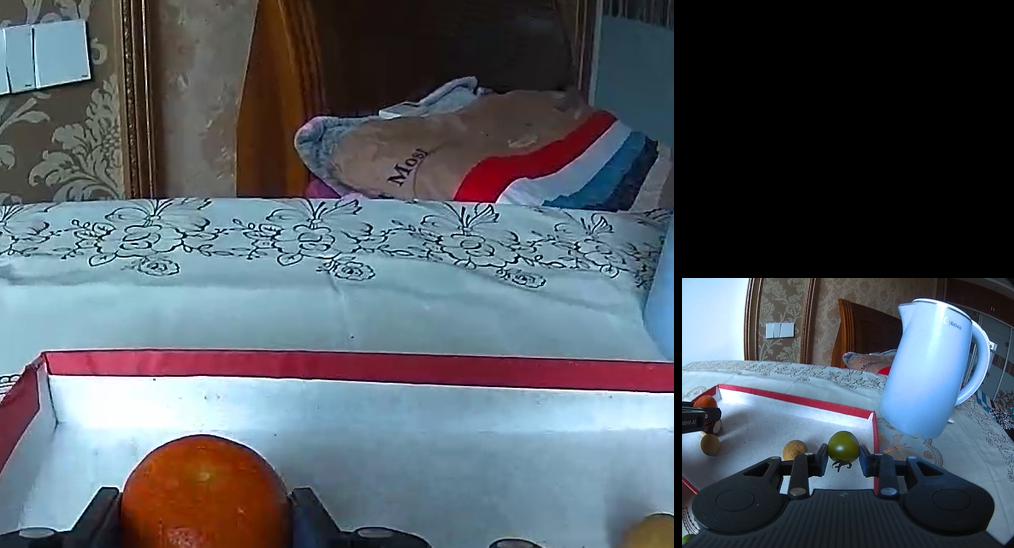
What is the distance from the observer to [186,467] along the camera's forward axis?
0.132 m

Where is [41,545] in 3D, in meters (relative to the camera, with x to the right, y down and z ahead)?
(-0.048, 0.045, 0.091)

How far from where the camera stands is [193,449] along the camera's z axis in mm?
137

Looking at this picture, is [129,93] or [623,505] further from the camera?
[129,93]

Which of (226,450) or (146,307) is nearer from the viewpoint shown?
(226,450)

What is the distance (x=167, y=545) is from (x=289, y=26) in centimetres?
104.6

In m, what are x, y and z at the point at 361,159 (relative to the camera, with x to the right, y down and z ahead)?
(0.043, -0.183, 1.026)

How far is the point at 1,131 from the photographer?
2.465 ft

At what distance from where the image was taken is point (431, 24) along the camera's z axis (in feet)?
4.849

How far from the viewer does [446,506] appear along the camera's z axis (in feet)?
0.738

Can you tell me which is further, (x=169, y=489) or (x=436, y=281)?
(x=436, y=281)

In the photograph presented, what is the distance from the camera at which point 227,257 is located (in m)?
0.413

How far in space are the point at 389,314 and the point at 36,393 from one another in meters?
0.203

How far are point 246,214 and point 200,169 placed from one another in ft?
2.252

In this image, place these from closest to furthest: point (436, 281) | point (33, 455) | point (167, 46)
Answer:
point (33, 455) < point (436, 281) < point (167, 46)

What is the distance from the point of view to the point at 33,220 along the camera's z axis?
1.477 feet

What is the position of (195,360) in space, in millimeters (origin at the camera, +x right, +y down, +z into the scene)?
(-54, 33, 241)

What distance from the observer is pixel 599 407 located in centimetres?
26.9

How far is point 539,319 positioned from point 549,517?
17.3 centimetres

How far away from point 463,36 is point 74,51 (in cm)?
112.5

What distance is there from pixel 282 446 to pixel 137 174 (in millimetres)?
808

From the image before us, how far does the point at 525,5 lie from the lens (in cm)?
203.9

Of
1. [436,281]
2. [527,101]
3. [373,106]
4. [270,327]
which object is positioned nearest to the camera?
[270,327]
